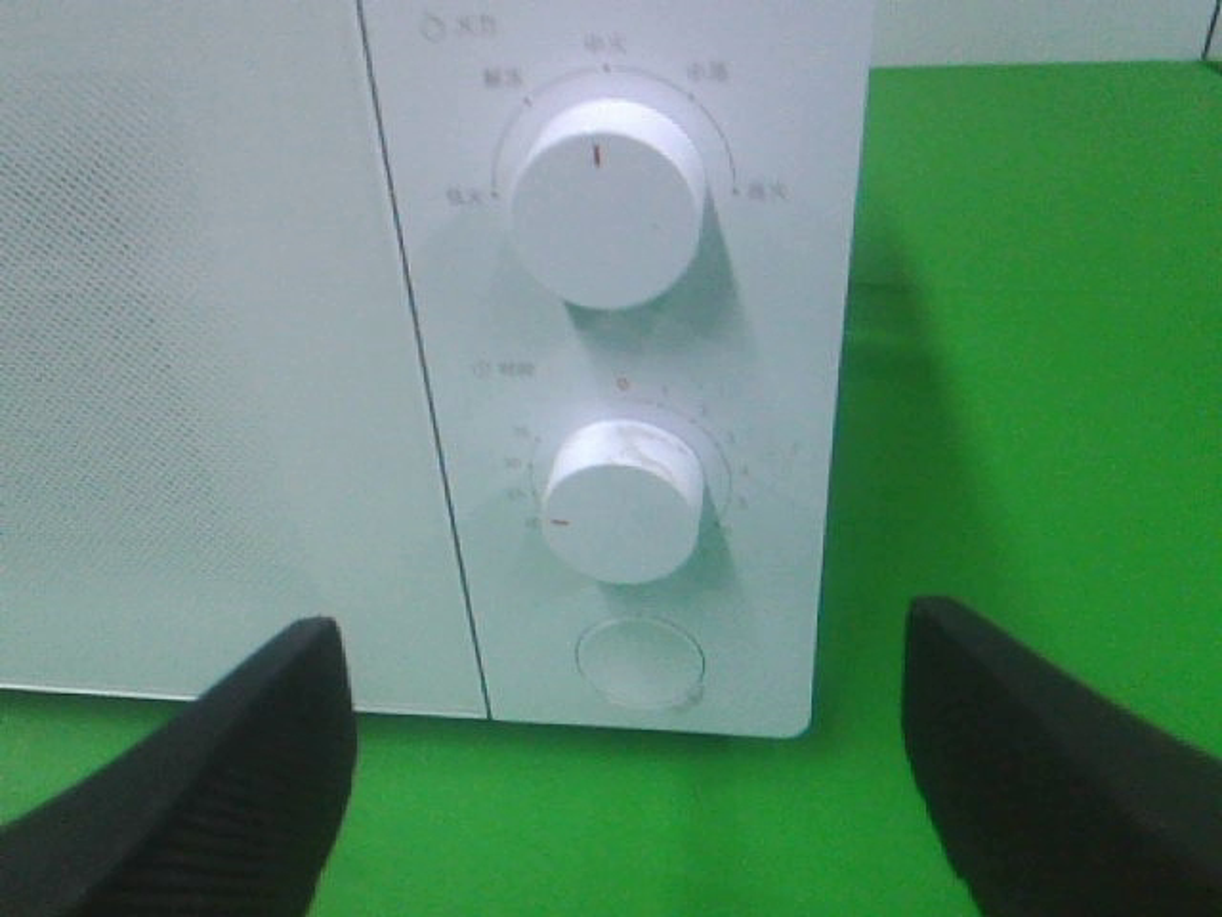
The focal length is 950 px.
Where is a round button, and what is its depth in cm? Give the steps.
Location: (640, 661)
Endpoints: (577, 663), (703, 663)
Size in the image = 703 - 577 = 126 px
Real size: about 3.5 cm
Distance = focal length * real size / size in the image = 950 * 3.5 / 126 = 26.4 cm
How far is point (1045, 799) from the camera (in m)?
0.089
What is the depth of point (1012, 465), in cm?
39.3
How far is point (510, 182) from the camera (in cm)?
19.2
